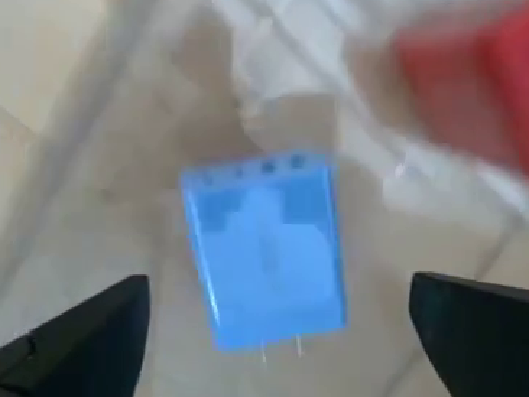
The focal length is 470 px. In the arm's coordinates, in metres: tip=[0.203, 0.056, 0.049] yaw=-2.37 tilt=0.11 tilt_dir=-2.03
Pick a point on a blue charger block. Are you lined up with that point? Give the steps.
Blue charger block: at (259, 202)
Where the gripper would land: (267, 246)
Error right in the picture ~ -0.002 m
Error up in the picture ~ 0.013 m
Picture right, in the arm's axes = (cos(yaw), sin(yaw)) = (cos(-2.37), sin(-2.37)) = (-0.717, -0.697)
Picture up, in the arm's axes = (-sin(yaw), cos(yaw)) = (0.697, -0.717)
Move = error right * picture right + error up * picture up = -0.002 * (-0.717, -0.697) + 0.013 * (0.697, -0.717) = (0.010, -0.008) m
Goal = tip + move = (0.203, 0.056) + (0.010, -0.008) = (0.213, 0.048) m
Length of the move = sqrt(0.010**2 + (-0.008)**2) = 0.013 m
Lined up (within 0.02 m)? 0.013 < 0.02, so yes
